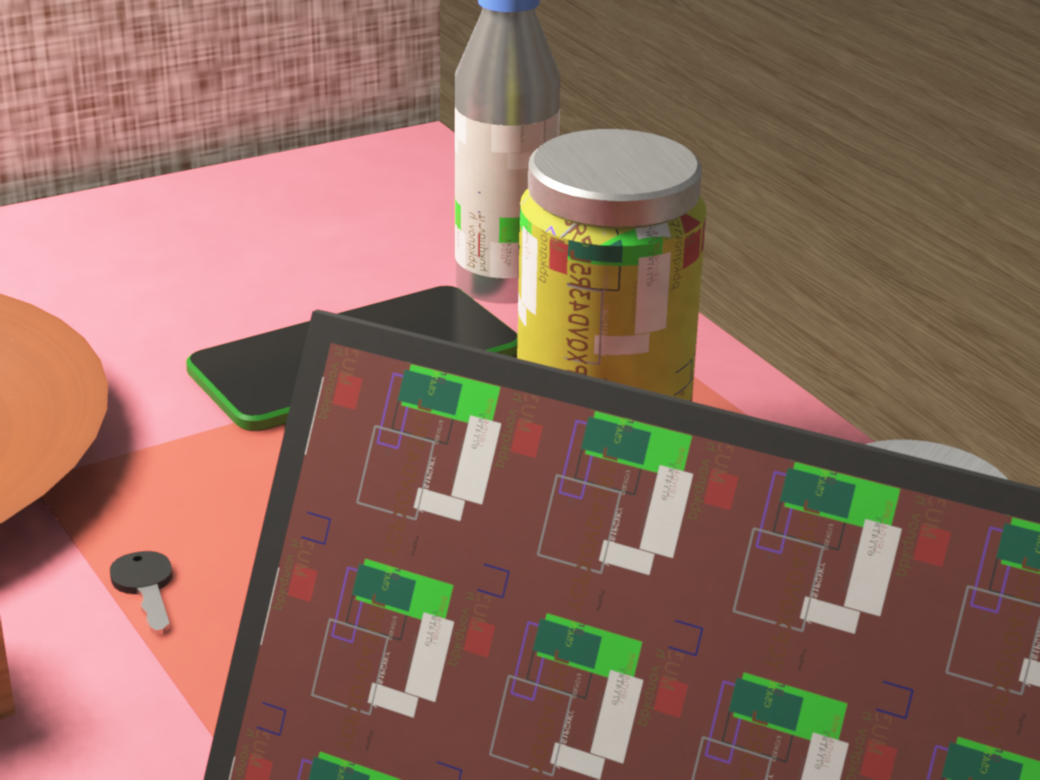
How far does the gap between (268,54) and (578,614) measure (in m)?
0.666

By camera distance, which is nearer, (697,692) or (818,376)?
(697,692)

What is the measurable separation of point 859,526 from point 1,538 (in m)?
0.411

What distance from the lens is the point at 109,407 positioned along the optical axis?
873 mm

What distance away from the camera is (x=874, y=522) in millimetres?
509

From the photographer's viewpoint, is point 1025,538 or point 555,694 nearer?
point 1025,538

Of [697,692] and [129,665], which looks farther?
[129,665]

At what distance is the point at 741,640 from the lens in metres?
0.521

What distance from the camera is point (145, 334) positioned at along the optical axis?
0.934m

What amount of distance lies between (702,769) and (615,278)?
0.270 metres

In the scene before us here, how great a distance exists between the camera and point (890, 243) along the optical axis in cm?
253.5

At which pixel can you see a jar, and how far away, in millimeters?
[613,259], 742 millimeters

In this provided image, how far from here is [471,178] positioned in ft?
3.086

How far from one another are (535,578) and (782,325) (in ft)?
5.958

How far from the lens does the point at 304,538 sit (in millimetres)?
571

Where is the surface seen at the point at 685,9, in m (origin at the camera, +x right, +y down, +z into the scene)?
(0.296, -0.681, 3.353)

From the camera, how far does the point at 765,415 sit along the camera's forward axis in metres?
0.877

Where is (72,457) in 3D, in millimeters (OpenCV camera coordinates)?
(-189, 28, 791)
